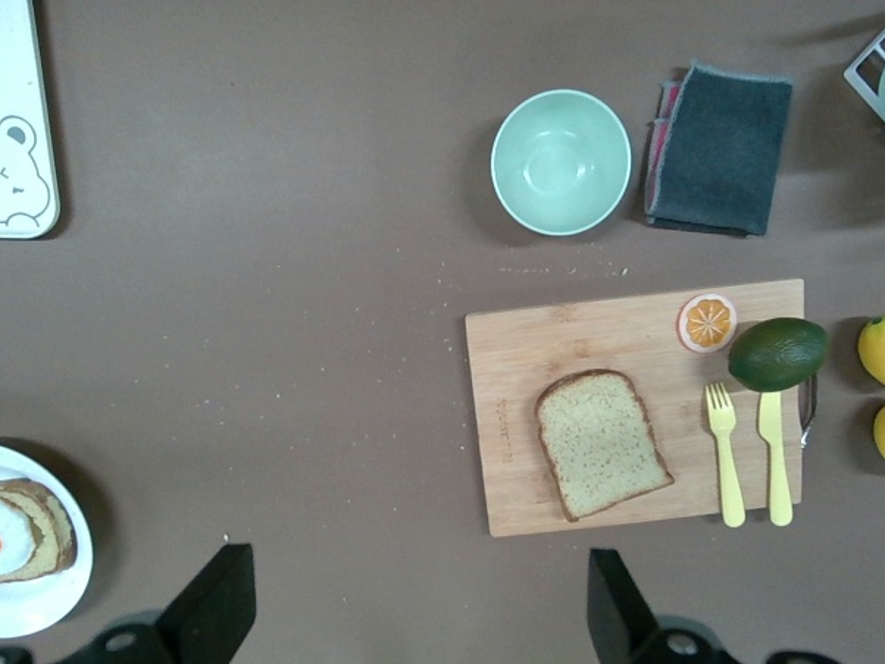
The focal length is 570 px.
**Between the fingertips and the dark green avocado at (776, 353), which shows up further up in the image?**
The dark green avocado at (776, 353)

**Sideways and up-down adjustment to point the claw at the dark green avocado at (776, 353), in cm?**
Right 29.0 cm, up 2.2 cm

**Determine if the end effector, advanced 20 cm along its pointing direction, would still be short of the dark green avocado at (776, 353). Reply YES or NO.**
YES

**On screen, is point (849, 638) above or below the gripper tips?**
Below

